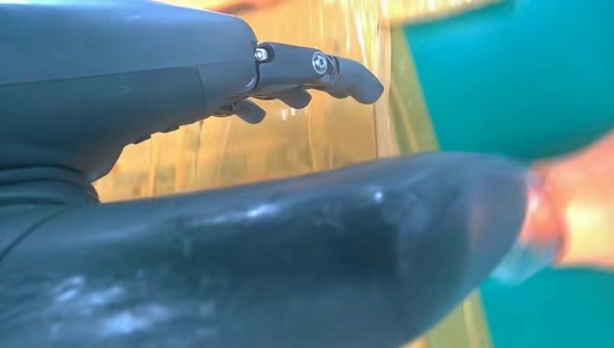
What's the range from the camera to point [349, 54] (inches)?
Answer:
10.6
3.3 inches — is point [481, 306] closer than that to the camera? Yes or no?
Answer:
no
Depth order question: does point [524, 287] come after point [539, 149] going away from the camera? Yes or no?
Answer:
no
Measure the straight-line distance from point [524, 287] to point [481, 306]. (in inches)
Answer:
1.0
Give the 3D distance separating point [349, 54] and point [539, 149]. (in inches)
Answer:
6.3
